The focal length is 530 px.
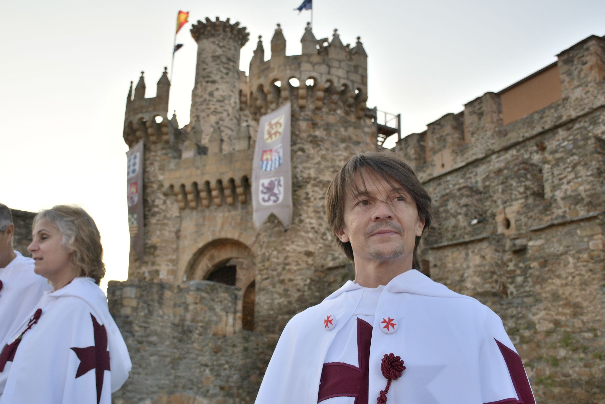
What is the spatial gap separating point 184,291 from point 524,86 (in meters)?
13.6

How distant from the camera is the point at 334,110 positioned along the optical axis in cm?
1335

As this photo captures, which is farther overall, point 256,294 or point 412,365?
point 256,294

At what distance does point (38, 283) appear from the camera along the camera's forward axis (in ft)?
12.2

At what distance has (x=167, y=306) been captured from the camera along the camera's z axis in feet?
27.7

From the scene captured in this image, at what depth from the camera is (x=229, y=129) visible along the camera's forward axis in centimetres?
1837

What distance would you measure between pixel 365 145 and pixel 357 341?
39.2 ft

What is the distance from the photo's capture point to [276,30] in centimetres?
1399

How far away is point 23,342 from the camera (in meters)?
2.91

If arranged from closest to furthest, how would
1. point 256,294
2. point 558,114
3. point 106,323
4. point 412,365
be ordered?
point 412,365 → point 106,323 → point 256,294 → point 558,114

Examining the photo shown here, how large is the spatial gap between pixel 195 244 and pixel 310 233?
3.80m

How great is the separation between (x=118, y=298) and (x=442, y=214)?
12.4 metres

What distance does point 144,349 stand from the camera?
791 cm

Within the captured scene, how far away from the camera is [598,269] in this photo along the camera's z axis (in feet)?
25.7

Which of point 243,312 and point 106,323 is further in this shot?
point 243,312

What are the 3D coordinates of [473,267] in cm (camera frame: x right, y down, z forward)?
(322, 123, 1004)

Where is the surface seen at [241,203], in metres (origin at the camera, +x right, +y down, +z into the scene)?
(-1.63, 0.04, 14.18)

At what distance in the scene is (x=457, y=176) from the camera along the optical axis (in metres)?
19.6

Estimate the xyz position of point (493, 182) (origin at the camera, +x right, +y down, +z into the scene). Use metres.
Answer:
(4.11, -0.42, 11.56)

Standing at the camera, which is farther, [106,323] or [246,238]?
[246,238]

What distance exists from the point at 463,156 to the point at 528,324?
11.7 meters

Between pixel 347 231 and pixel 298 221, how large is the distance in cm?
1013

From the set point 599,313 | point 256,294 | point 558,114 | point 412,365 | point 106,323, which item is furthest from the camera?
point 558,114
